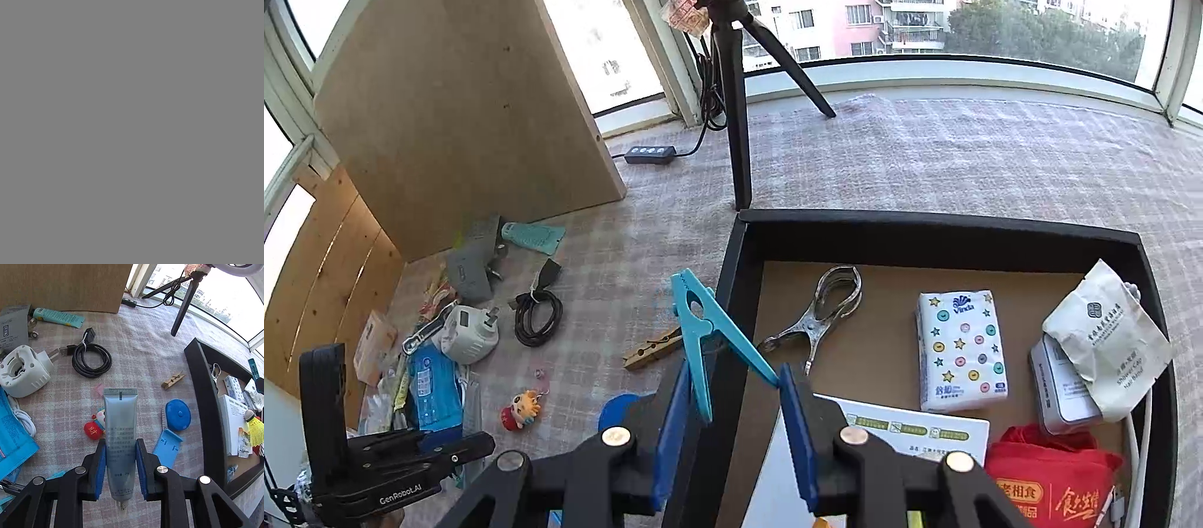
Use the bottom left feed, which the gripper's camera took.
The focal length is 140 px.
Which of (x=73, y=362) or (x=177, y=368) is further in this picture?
(x=177, y=368)

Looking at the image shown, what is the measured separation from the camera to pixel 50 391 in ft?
0.539

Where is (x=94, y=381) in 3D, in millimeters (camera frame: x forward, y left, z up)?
(193, 51, 20)

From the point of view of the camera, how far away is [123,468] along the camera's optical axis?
103 mm

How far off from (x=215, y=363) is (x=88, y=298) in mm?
338

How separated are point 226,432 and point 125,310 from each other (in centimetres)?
33.8

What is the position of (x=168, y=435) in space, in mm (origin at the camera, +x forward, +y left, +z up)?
(196, -54, -57)

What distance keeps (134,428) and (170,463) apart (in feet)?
0.367

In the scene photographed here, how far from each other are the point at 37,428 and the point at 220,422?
10.29 inches

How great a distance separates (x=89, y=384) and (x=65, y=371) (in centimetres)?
4.1

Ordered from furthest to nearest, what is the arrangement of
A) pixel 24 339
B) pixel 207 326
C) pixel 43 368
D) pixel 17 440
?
pixel 207 326 → pixel 24 339 → pixel 43 368 → pixel 17 440

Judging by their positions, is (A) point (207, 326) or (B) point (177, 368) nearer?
(B) point (177, 368)

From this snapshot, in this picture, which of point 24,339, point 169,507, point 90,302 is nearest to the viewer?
point 169,507

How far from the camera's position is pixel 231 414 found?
225mm

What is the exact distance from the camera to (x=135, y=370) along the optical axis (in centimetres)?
22.7

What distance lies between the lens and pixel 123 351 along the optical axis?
23.5 cm

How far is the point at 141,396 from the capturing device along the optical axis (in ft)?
0.692

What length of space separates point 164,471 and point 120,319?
0.290 meters

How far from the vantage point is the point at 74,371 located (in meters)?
0.189

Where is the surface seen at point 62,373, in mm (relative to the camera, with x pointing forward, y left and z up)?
(181, 97, 33)

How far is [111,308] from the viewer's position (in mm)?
262

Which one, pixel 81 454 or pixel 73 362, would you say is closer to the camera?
pixel 81 454

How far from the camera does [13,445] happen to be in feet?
0.337
